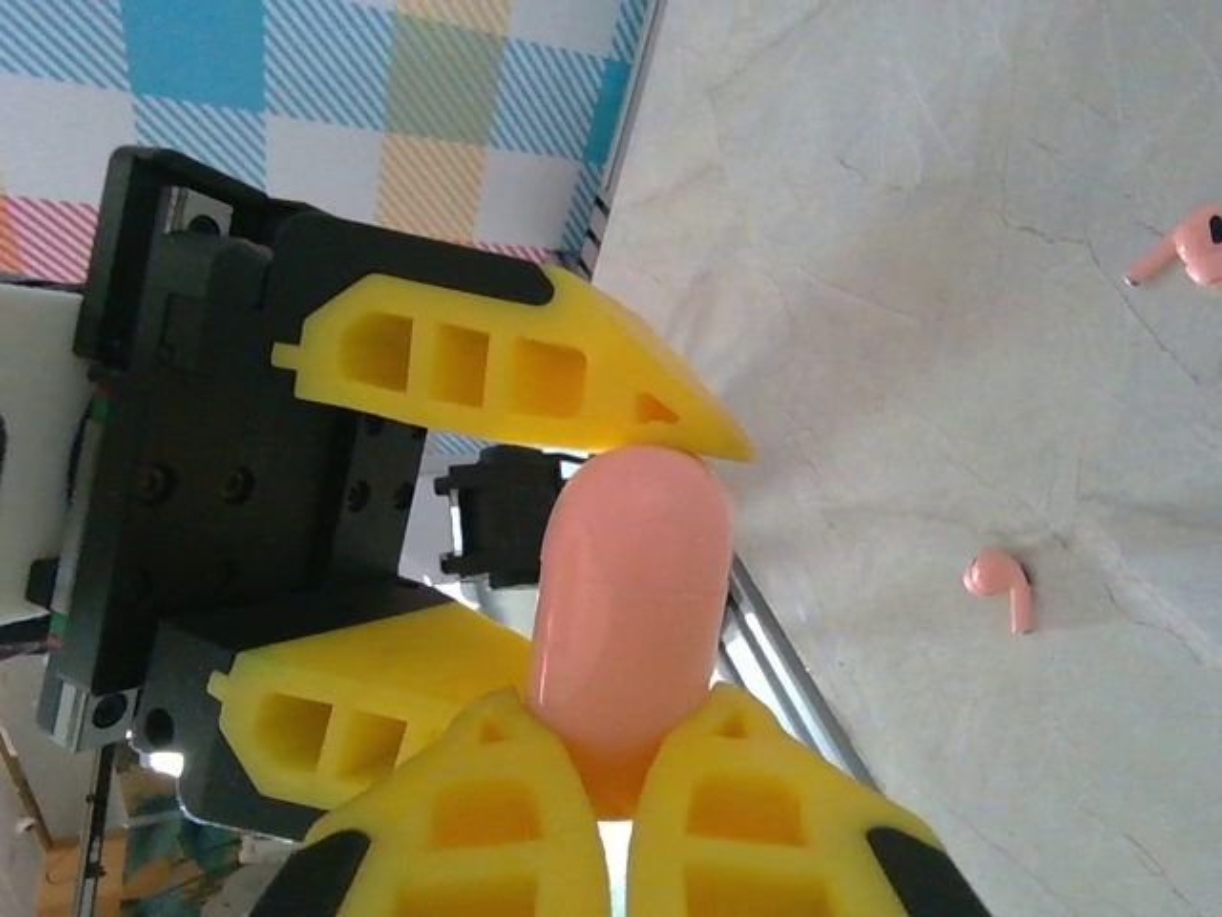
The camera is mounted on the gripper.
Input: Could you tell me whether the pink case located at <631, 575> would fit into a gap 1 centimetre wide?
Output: no
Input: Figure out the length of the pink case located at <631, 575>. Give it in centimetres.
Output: My estimate is 3.8 centimetres.
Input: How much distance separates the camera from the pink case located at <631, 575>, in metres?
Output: Estimated at 0.080 metres.
